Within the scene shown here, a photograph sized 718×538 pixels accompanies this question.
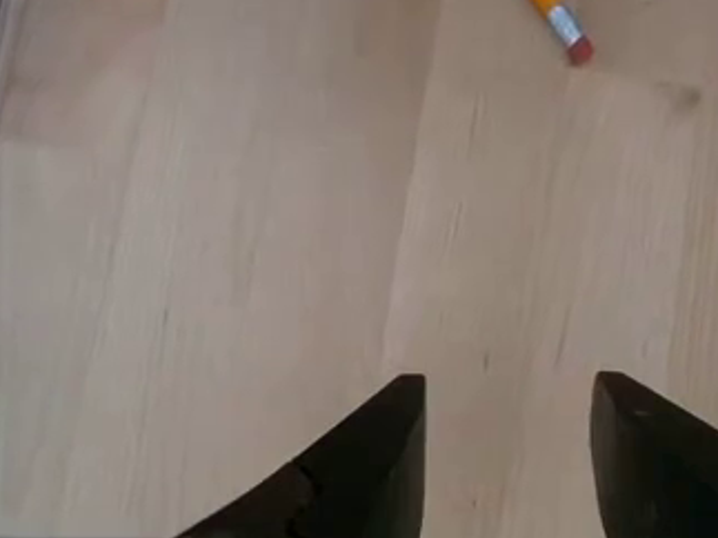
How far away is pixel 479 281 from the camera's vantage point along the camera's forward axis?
0.768 ft

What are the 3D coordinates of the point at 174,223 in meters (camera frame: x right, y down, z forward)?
(-0.060, -0.015, 0.246)

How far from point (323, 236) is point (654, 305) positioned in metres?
0.112

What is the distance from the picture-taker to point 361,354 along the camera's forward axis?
0.234m

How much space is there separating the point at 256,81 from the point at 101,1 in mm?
61

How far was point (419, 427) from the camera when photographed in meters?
0.091

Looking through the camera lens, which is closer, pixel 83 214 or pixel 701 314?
pixel 701 314

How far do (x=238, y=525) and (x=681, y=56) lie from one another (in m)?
0.233

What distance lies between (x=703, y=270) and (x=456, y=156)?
0.091 metres

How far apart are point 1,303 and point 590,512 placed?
202mm

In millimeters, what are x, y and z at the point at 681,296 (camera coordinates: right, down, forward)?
(107, 9, 227)

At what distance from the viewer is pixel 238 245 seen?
24.3 cm

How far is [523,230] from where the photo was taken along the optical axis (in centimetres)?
23.5

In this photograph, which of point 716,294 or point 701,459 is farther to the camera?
point 716,294

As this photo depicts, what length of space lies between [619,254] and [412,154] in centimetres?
7.7

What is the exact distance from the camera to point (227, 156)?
9.76 inches

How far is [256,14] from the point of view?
0.254m

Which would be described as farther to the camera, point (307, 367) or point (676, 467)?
point (307, 367)

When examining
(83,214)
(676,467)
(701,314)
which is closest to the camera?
(676,467)

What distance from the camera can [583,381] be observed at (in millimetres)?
226

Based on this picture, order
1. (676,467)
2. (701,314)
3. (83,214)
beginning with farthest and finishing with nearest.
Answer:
1. (83,214)
2. (701,314)
3. (676,467)

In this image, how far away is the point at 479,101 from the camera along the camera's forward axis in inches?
9.54

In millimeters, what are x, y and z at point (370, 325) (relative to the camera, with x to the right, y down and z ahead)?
(4, 19, 235)
